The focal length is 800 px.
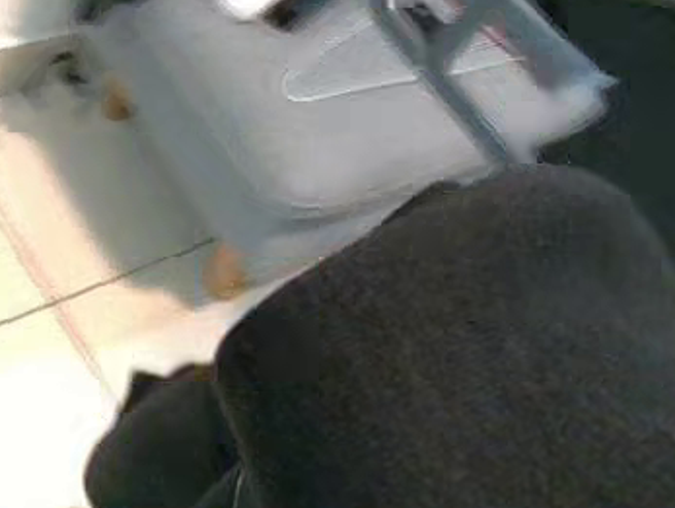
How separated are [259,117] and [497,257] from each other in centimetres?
74.4

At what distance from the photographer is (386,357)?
8.3cm

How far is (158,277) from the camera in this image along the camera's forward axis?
1.092 m

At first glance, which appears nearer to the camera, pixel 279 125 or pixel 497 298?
pixel 497 298

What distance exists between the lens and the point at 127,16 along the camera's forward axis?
0.906 meters

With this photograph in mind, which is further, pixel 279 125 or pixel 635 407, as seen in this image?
pixel 279 125

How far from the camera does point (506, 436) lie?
82mm

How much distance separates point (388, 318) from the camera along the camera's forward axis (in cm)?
8.4

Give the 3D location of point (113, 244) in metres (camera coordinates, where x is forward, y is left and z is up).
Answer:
(1.098, 0.310, 0.014)

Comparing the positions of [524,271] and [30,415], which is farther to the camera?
[30,415]

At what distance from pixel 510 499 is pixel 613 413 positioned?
0.015 metres

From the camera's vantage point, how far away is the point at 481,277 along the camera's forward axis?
0.088 metres

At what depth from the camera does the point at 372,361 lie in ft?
0.271

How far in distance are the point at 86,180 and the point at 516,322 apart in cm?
112.7

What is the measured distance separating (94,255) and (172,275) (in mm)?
108

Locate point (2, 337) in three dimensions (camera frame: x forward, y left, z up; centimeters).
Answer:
(97.0, 40.9, -10.2)

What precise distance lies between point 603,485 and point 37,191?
3.681 feet

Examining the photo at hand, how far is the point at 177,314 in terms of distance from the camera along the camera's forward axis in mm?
1072

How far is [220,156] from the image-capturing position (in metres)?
0.878

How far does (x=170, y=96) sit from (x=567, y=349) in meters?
0.873

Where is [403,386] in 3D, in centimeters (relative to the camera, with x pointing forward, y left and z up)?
(8.2, -0.7, -1.3)
